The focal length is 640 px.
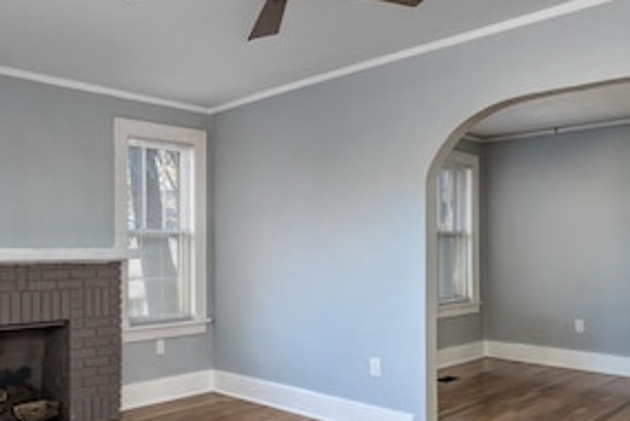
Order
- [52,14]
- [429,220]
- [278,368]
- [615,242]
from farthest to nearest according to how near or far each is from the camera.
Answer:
[615,242] → [278,368] → [429,220] → [52,14]

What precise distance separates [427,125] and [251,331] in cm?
217

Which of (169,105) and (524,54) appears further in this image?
(169,105)

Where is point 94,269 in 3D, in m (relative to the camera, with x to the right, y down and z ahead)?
(-1.58, 0.42, 4.37)

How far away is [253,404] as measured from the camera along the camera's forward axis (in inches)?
196

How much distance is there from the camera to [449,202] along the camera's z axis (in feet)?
23.7

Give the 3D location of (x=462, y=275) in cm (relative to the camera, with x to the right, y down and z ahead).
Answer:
(157, 75, 726)

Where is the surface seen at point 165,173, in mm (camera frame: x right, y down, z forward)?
(-1275, -297, 5324)

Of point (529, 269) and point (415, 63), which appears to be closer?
point (415, 63)

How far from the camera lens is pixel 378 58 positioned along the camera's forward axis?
4.40 meters

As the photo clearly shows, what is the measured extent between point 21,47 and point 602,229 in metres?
5.54

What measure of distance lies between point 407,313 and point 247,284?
1565 mm

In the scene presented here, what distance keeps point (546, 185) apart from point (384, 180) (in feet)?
11.1

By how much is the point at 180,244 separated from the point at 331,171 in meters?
1.54

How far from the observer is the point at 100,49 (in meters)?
3.92

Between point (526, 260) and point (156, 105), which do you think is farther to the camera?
point (526, 260)

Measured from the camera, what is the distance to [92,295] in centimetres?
432

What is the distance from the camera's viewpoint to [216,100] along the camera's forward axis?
534 centimetres

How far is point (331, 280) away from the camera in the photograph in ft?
15.3

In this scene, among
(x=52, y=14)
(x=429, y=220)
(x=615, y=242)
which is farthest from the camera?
(x=615, y=242)

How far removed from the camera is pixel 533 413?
496cm

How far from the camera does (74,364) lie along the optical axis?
13.7 ft

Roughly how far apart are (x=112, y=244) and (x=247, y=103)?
160cm
